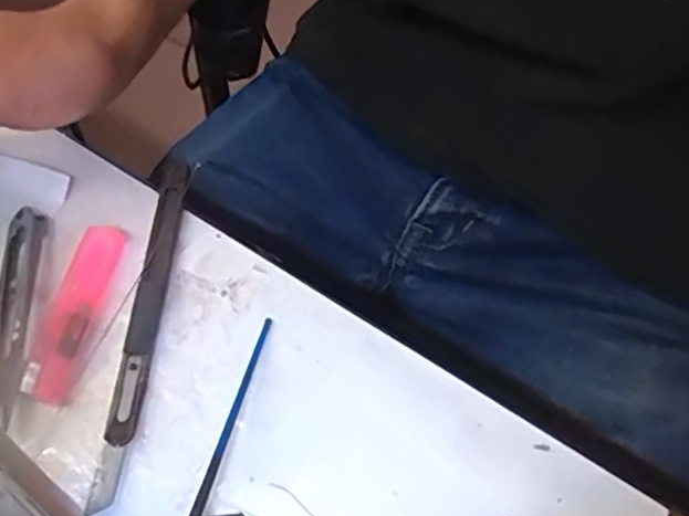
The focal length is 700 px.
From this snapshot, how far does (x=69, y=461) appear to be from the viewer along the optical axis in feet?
0.864

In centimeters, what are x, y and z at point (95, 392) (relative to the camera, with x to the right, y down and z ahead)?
(-9.8, 5.3, 27.7)

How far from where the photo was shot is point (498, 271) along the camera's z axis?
1.361ft

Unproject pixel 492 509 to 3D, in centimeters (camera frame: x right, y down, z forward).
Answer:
(4.9, 8.4, 24.1)

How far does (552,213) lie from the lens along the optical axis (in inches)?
15.40

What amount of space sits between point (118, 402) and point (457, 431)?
0.128 meters

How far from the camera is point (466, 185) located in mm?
408

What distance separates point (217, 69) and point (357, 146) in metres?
0.204

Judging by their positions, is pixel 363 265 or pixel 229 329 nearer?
pixel 229 329

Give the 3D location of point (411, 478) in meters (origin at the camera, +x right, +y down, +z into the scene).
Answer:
(0.023, 0.076, 0.248)

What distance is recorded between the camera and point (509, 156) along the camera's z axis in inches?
15.53

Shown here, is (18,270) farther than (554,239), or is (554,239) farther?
(554,239)

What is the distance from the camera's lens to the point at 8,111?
0.888 ft

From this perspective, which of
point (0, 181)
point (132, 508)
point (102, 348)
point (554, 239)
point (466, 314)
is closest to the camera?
point (132, 508)

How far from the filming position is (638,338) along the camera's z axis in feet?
1.302

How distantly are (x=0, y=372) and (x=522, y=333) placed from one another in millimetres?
282

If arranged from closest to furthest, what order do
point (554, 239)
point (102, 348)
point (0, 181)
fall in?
point (102, 348) → point (0, 181) → point (554, 239)

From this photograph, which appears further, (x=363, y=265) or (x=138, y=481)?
(x=363, y=265)

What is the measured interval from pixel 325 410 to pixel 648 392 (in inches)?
8.23

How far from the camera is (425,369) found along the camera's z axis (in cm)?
26.9

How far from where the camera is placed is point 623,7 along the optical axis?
0.295 meters

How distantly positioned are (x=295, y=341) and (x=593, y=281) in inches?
7.68

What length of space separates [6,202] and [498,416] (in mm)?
241
